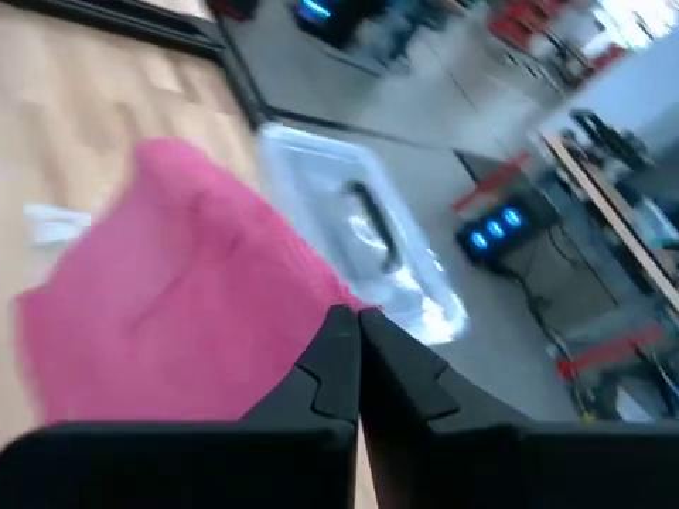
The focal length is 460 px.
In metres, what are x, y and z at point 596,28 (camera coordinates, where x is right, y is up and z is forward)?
(2.360, 2.082, 4.303)

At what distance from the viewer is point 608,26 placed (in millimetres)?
4143

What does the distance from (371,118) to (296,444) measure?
3350mm

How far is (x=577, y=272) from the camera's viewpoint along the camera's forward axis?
3.211m

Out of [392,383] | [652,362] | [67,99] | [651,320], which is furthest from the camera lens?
[652,362]

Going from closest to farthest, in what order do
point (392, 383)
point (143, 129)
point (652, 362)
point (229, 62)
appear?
point (392, 383), point (143, 129), point (229, 62), point (652, 362)

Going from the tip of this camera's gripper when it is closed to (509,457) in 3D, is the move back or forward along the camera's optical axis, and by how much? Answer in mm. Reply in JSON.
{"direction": "back", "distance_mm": 70}

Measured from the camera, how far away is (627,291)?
2.952 meters

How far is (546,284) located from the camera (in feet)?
10.631

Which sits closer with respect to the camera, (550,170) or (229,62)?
(229,62)

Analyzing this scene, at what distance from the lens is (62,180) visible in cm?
45.3

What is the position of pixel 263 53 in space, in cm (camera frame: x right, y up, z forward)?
(-46.0, 121.7, 272.7)

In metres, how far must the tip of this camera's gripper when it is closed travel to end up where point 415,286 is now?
0.371

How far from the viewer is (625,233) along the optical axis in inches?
107.97

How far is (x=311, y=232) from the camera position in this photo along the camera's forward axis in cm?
42.6

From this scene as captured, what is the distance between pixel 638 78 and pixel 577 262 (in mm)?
1812

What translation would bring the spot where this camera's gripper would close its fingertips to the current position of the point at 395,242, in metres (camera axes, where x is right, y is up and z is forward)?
(0.053, 0.031, 0.379)

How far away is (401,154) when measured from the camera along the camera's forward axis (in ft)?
10.503

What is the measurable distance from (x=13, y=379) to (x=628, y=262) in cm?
313.9

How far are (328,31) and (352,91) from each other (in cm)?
52.7

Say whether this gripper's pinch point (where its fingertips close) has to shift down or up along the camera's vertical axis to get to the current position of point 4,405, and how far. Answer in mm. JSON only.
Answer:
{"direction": "down", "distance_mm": 93}

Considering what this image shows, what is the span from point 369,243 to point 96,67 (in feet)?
1.408

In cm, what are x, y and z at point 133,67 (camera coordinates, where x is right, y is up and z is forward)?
(-28.7, 26.1, 61.8)

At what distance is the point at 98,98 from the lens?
545mm

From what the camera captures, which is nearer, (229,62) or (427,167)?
(229,62)

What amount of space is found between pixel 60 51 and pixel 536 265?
10.815ft

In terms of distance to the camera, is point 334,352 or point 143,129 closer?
point 334,352
